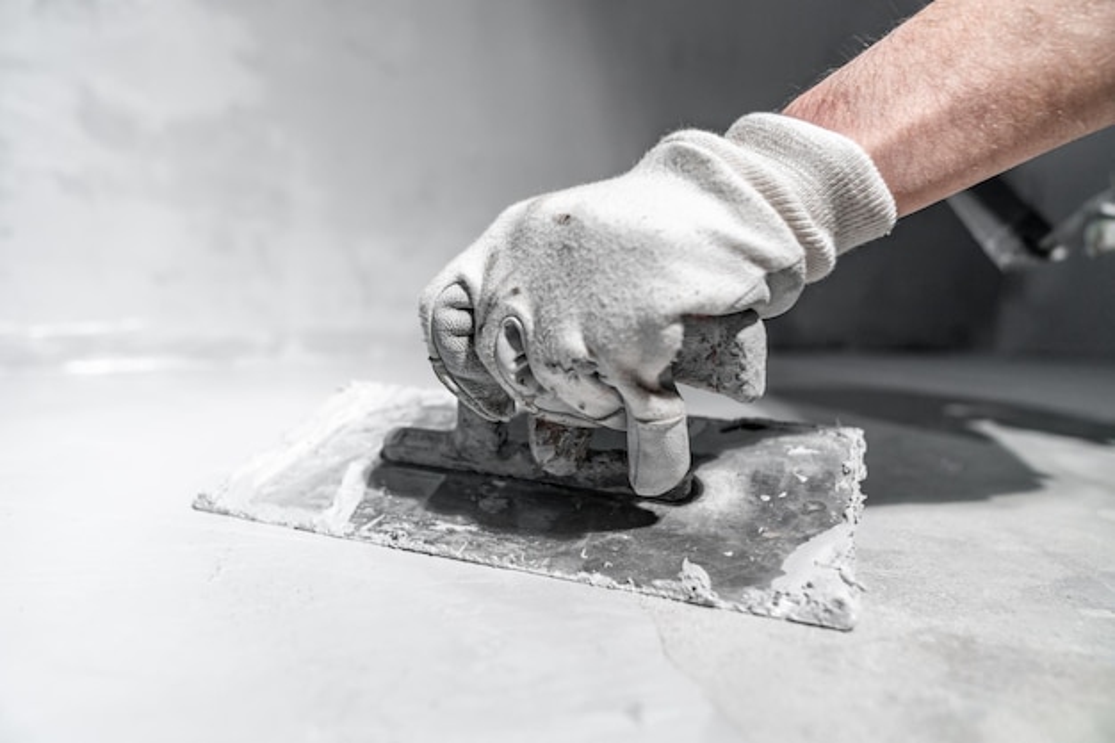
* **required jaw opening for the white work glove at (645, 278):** 110 mm
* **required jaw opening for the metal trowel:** 120 mm
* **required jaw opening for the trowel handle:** 31 mm
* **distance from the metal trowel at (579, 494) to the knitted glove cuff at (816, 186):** 164 mm
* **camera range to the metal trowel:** 493 mm
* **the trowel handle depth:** 430 mm
